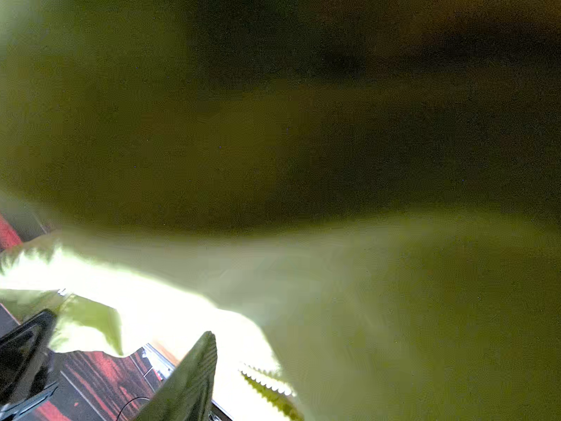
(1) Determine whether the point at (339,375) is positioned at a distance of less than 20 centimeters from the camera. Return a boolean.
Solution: true
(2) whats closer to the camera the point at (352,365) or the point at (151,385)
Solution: the point at (352,365)
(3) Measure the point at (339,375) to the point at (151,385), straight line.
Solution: 91.0 centimeters
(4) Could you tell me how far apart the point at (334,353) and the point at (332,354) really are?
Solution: 0.8 centimeters
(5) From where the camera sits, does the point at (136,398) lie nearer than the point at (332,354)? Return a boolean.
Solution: false
